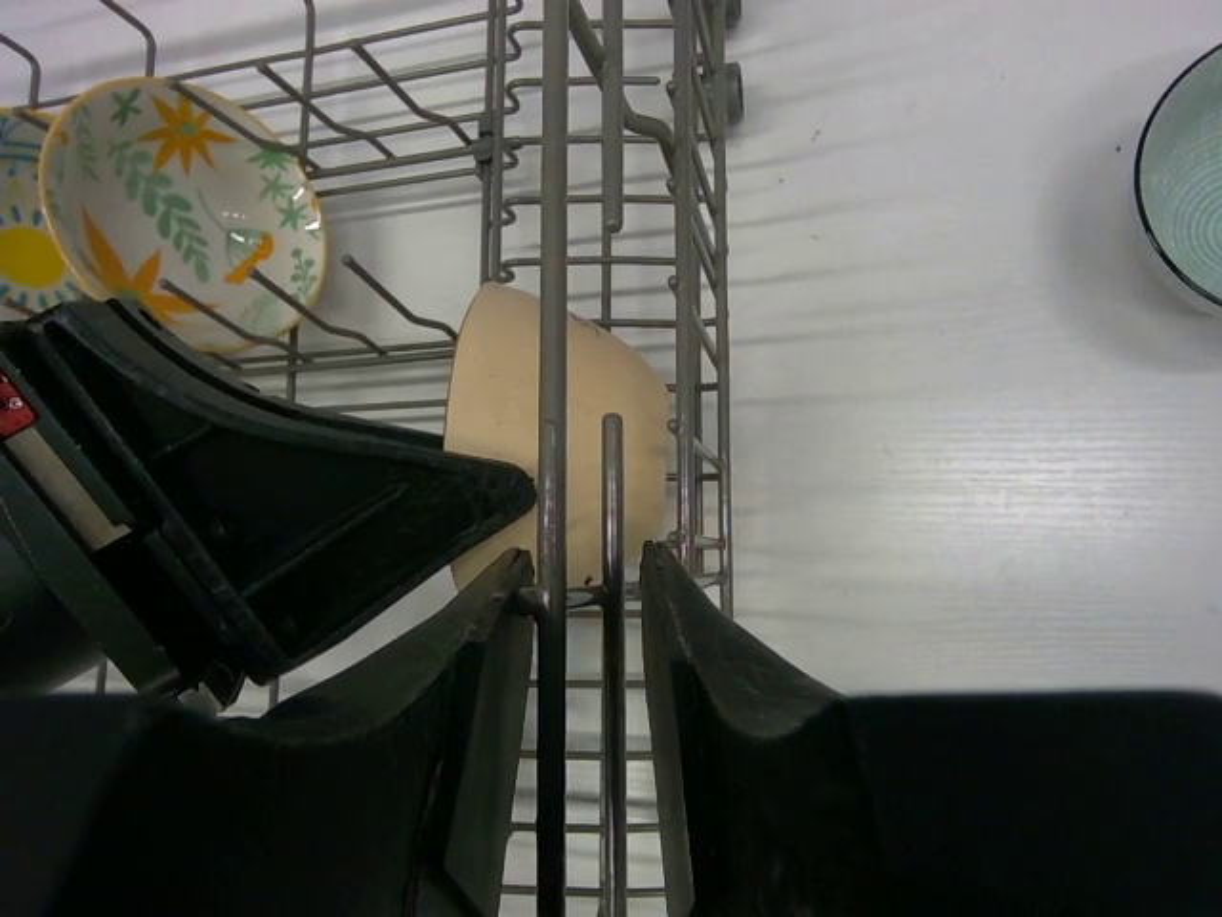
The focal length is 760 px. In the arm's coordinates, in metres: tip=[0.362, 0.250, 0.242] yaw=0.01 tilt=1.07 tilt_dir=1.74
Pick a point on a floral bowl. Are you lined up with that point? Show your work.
Floral bowl: pixel (159, 195)
Where the gripper would land, going straight down: (588, 561)
Gap right in the picture: about -0.257 m
Gap up in the picture: about 0.186 m
Picture right, in the arm's axes = (cos(yaw), sin(yaw)) = (cos(0.01), sin(0.01)) = (1.000, 0.010)
Picture up, in the arm's axes = (-sin(yaw), cos(yaw)) = (-0.010, 1.000)
Move = gap right * picture right + gap up * picture up = -0.257 * (1.000, 0.010) + 0.186 * (-0.010, 1.000) = (-0.259, 0.183) m
Goal = tip + move = (0.362, 0.250) + (-0.259, 0.183) = (0.103, 0.433) m
Distance to move = sqrt((-0.259)^2 + 0.183^2) = 0.317 m
Lined up (within 0.02 m)? 0.317 >= 0.02, so no
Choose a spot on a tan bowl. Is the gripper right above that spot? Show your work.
Tan bowl: pixel (493, 383)
Where the gripper would land, going straight down: (588, 561)
Gap right in the picture: about -0.047 m
Gap up in the picture: about 0.055 m
Picture right, in the arm's axes = (cos(yaw), sin(yaw)) = (cos(0.01), sin(0.01)) = (1.000, 0.010)
Picture up, in the arm's axes = (-sin(yaw), cos(yaw)) = (-0.010, 1.000)
Move = gap right * picture right + gap up * picture up = -0.047 * (1.000, 0.010) + 0.055 * (-0.010, 1.000) = (-0.048, 0.055) m
Goal = tip + move = (0.362, 0.250) + (-0.048, 0.055) = (0.314, 0.305) m
Distance to move = sqrt((-0.048)^2 + 0.055^2) = 0.073 m
Lined up (within 0.02 m)? 0.073 >= 0.02, so no
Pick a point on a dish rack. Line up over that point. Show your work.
Dish rack: pixel (434, 153)
Where the gripper would land, going straight down: (588, 561)
Gap right in the picture: about -0.141 m
Gap up in the picture: about 0.219 m
Picture right, in the arm's axes = (cos(yaw), sin(yaw)) = (cos(0.01), sin(0.01)) = (1.000, 0.010)
Picture up, in the arm's axes = (-sin(yaw), cos(yaw)) = (-0.010, 1.000)
Move = gap right * picture right + gap up * picture up = -0.141 * (1.000, 0.010) + 0.219 * (-0.010, 1.000) = (-0.143, 0.218) m
Goal = tip + move = (0.362, 0.250) + (-0.143, 0.218) = (0.219, 0.468) m
Distance to move = sqrt((-0.143)^2 + 0.218^2) = 0.261 m
Lined up to begin with (within 0.02 m)? 0.261 >= 0.02, so no
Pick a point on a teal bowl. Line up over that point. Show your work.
Teal bowl: pixel (1177, 176)
Where the gripper would land, going straight down: (588, 561)
Gap right in the picture: about 0.186 m
Gap up in the picture: about 0.154 m
Picture right, in the arm's axes = (cos(yaw), sin(yaw)) = (cos(0.01), sin(0.01)) = (1.000, 0.010)
Picture up, in the arm's axes = (-sin(yaw), cos(yaw)) = (-0.010, 1.000)
Move = gap right * picture right + gap up * picture up = 0.186 * (1.000, 0.010) + 0.154 * (-0.010, 1.000) = (0.184, 0.156) m
Goal = tip + move = (0.362, 0.250) + (0.184, 0.156) = (0.546, 0.406) m
Distance to move = sqrt(0.184^2 + 0.156^2) = 0.241 m
Lined up to begin with (within 0.02 m)? 0.241 >= 0.02, so no
